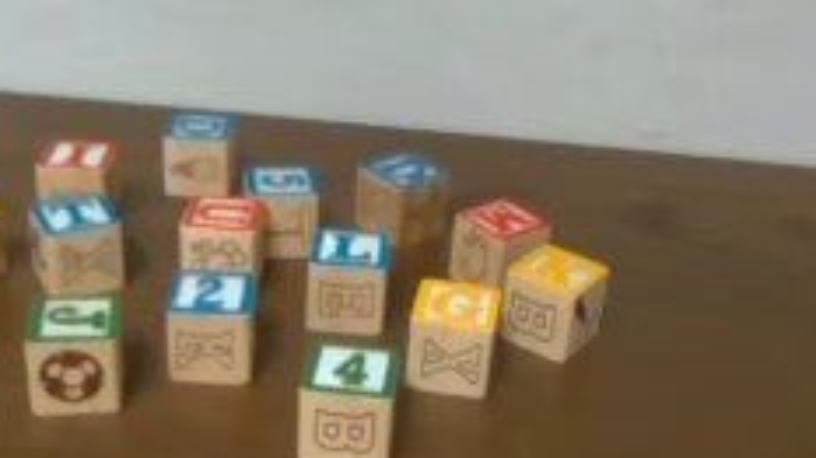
Judging by the image, how wide do you think the cube at (555, 281) is, in centimetres?

About 4.1 cm, judging by the image.

Could you estimate how far the cube at (555, 281) is from the camera, in centimetres?

I'd estimate 43.1 cm.

